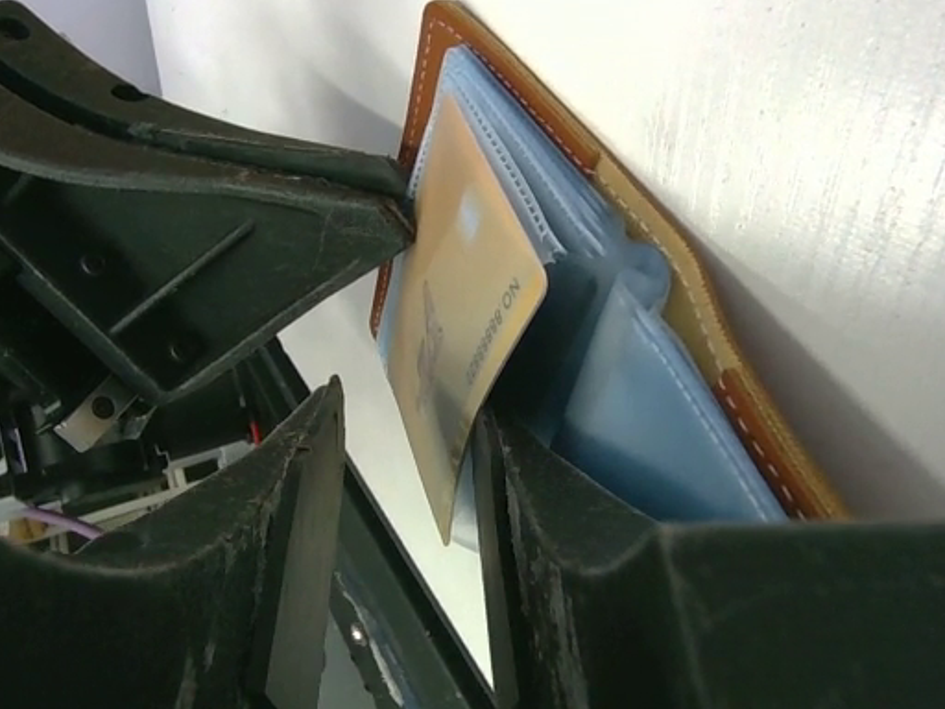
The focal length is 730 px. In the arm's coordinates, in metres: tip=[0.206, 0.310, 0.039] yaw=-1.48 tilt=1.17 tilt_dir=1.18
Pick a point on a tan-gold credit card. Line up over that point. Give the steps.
Tan-gold credit card: at (471, 283)
Going straight down, the gripper lands at: (428, 397)
Gap right in the image ≈ 0.014 m
Gap up in the image ≈ 0.030 m
Image right, in the arm's axes = (cos(yaw), sin(yaw)) = (cos(-1.48), sin(-1.48)) = (0.091, -0.996)
Image up, in the arm's axes = (-sin(yaw), cos(yaw)) = (0.996, 0.091)
Move = gap right × image right + gap up × image up = 0.014 × (0.091, -0.996) + 0.030 × (0.996, 0.091) = (0.031, -0.011) m
New position = tip + move = (0.206, 0.310) + (0.031, -0.011) = (0.237, 0.299) m
Length of the move = √(0.031² + (-0.011)²) = 0.033 m
Lined up before the move (within 0.02 m)? 0.033 ≥ 0.02, so no
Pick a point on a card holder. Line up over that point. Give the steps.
Card holder: at (693, 312)
Going straight down, the gripper lands at: (428, 397)
Gap right in the image ≈ 0.053 m
Gap up in the image ≈ 0.037 m
Image right, in the arm's axes = (cos(yaw), sin(yaw)) = (cos(-1.48), sin(-1.48)) = (0.091, -0.996)
Image up, in the arm's axes = (-sin(yaw), cos(yaw)) = (0.996, 0.091)
Move = gap right × image right + gap up × image up = 0.053 × (0.091, -0.996) + 0.037 × (0.996, 0.091) = (0.042, -0.049) m
New position = tip + move = (0.206, 0.310) + (0.042, -0.049) = (0.248, 0.261) m
Length of the move = √(0.042² + (-0.049)²) = 0.065 m
Lined up before the move (within 0.02 m)? 0.065 ≥ 0.02, so no
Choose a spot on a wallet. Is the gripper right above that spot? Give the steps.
Wallet: at (635, 344)
Going straight down, the gripper lands at: (428, 397)
Gap right in the image ≈ 0.050 m
Gap up in the image ≈ 0.034 m
Image right, in the arm's axes = (cos(yaw), sin(yaw)) = (cos(-1.48), sin(-1.48)) = (0.091, -0.996)
Image up, in the arm's axes = (-sin(yaw), cos(yaw)) = (0.996, 0.091)
Move = gap right × image right + gap up × image up = 0.050 × (0.091, -0.996) + 0.034 × (0.996, 0.091) = (0.038, -0.047) m
New position = tip + move = (0.206, 0.310) + (0.038, -0.047) = (0.244, 0.263) m
Length of the move = √(0.038² + (-0.047)²) = 0.060 m
Lined up (within 0.02 m)? 0.060 ≥ 0.02, so no
